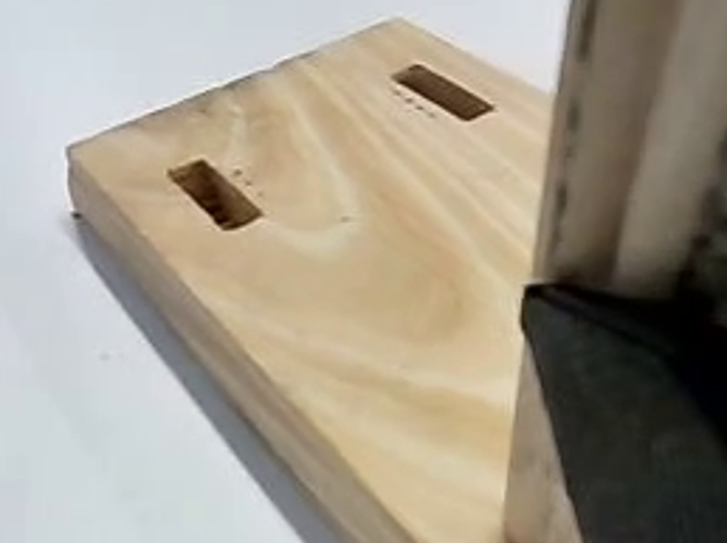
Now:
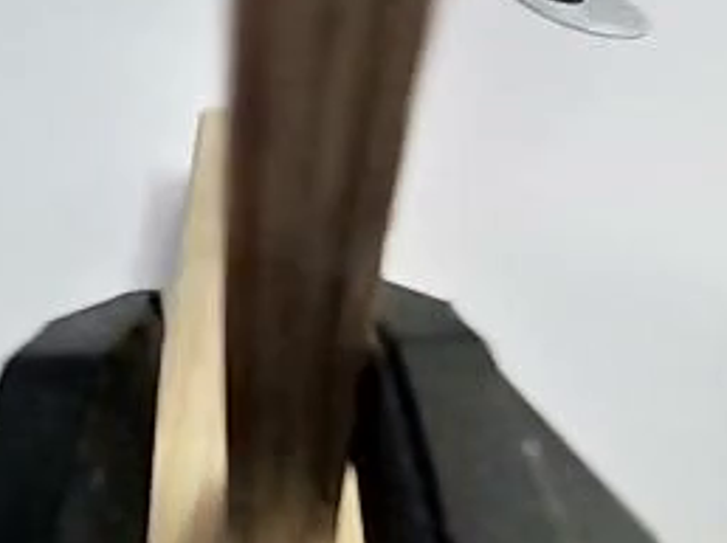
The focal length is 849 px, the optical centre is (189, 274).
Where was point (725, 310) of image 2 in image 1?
out of view
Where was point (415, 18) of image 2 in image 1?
on the gripper
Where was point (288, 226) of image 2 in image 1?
moved
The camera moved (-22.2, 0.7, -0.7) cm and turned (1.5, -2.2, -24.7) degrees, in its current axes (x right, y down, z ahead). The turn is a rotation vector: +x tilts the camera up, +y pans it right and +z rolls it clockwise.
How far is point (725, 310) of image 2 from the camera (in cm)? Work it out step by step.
In image 1: out of view, so can't triangulate
Estimated depth ≈ 25.2 cm
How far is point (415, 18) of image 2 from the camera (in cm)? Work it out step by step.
In image 1: it moves with the camera, so can't triangulate
Estimated depth ≈ 5.6 cm
